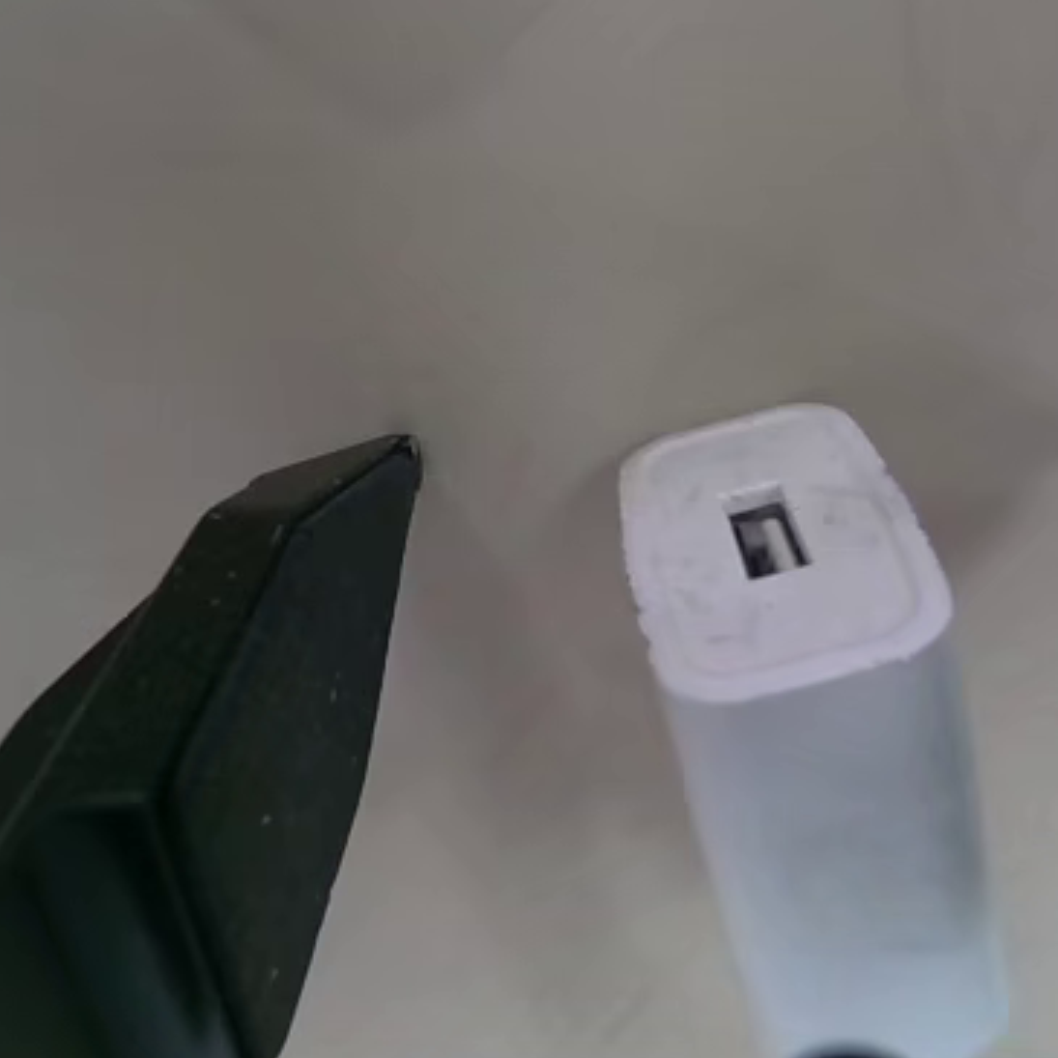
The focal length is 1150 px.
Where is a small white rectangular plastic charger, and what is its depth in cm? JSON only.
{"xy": [795, 688], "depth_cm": 8.2}
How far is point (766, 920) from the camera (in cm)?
9.2
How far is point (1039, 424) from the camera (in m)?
0.111
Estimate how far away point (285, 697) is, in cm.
7.1
